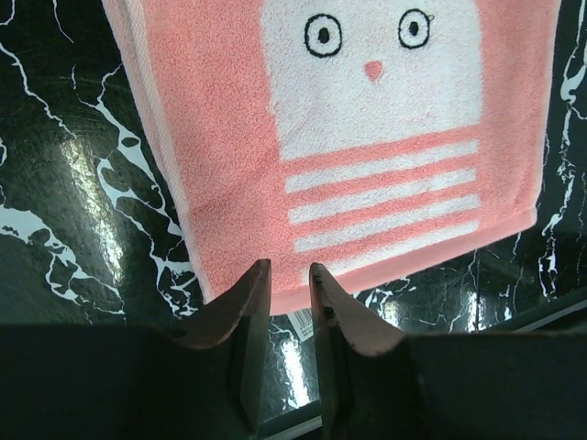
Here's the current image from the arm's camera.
sensor-to-spot at (317, 422) distance (metres): 0.259
further back: the spot at (487, 291) or the spot at (332, 185): spot at (487, 291)
depth reading for the spot at (449, 15) (metres): 0.190
lens-to-spot at (219, 358) distance (metres): 0.063
the spot at (303, 95) depth from viewpoint (metres): 0.177
estimated 3D distance, the spot at (449, 15) to the spot at (332, 185) (metres): 0.111
